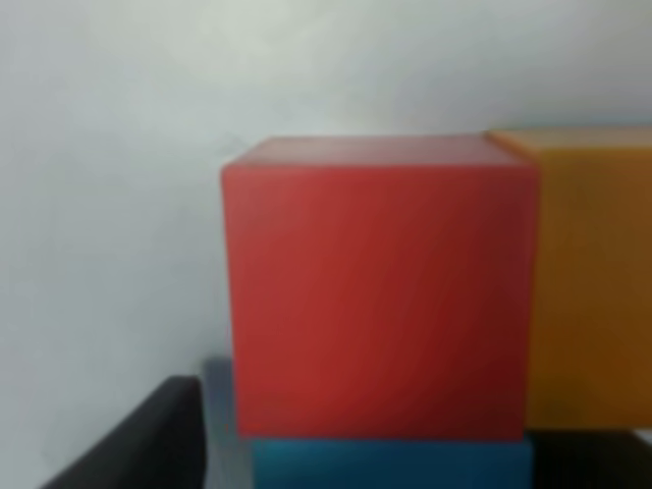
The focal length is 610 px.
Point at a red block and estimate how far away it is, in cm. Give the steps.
Position in the image: (381, 252)
Edges: (230, 287), (530, 287)
Apparent size = 530 - 230 = 300 px
True size ≈ 4.2 cm
Depth = focal length · true size / apparent size = 610 · 4.2 / 300 = 8.5 cm
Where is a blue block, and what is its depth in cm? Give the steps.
Position in the image: (286, 464)
Edges: (254, 464), (531, 464)
Apparent size = 531 - 254 = 277 px
True size ≈ 4.3 cm
Depth = focal length · true size / apparent size = 610 · 4.3 / 277 = 9.5 cm
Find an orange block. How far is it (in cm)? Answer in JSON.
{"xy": [592, 323], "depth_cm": 8.8}
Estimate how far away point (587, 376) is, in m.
0.091
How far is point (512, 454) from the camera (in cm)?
9.4
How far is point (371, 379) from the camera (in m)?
0.091
